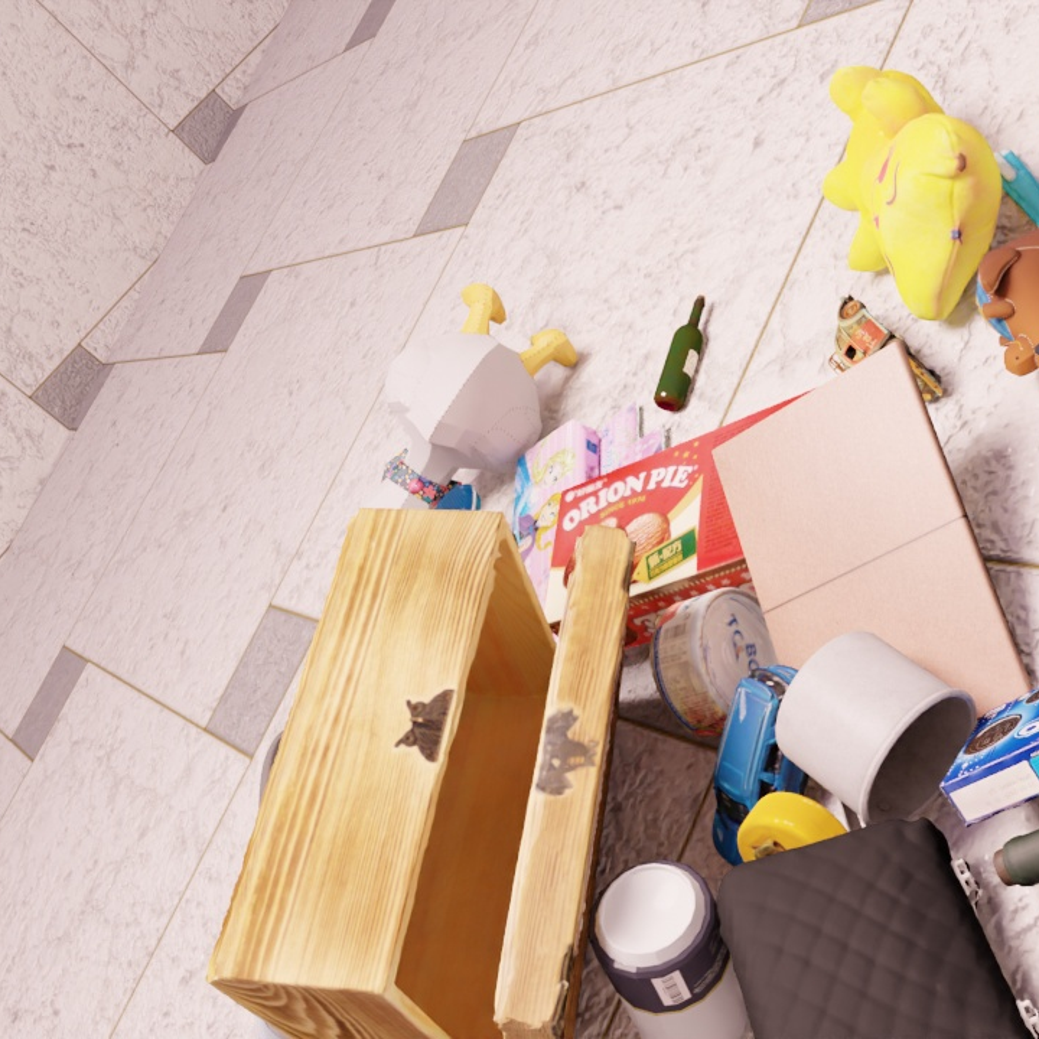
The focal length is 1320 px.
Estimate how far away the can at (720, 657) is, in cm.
80.3
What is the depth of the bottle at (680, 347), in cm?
106.2
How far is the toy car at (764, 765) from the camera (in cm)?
74.9
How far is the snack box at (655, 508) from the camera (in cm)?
88.3
